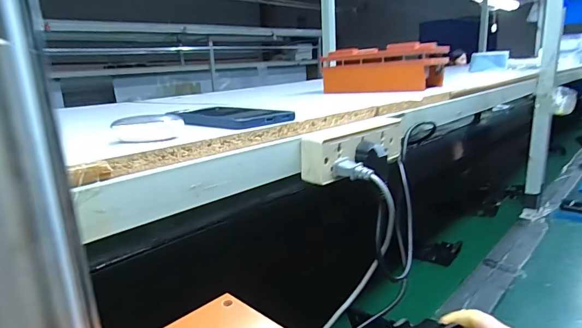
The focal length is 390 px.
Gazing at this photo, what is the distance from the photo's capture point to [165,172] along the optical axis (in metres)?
0.31

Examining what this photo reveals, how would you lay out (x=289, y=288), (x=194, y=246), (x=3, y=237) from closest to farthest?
(x=3, y=237) < (x=194, y=246) < (x=289, y=288)

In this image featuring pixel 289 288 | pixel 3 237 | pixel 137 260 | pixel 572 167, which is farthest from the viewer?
pixel 572 167

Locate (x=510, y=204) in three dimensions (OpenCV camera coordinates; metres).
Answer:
(0.806, 0.147, 1.420)

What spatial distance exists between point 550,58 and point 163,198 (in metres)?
1.31

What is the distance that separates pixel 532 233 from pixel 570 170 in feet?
3.09

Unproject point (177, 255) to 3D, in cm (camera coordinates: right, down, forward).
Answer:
(-37.3, 30.1, 127.6)

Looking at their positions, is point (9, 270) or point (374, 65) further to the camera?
point (374, 65)

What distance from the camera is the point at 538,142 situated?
1243 mm

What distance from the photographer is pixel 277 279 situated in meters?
1.48

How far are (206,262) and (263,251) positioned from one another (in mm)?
230

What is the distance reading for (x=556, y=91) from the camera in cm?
119.2

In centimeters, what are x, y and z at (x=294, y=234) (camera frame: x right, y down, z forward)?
(1.2, 27.7, 151.6)

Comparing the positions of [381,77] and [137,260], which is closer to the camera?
[381,77]

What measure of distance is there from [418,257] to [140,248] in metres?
0.84

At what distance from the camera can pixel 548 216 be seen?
1.30 metres

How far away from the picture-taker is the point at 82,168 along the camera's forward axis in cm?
26.5

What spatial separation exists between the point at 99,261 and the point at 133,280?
0.388 feet

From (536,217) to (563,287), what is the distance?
41.4cm

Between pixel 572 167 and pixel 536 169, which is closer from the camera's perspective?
pixel 536 169

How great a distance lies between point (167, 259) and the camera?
125.1 centimetres

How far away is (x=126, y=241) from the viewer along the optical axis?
3.981 feet

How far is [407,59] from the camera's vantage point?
0.78m
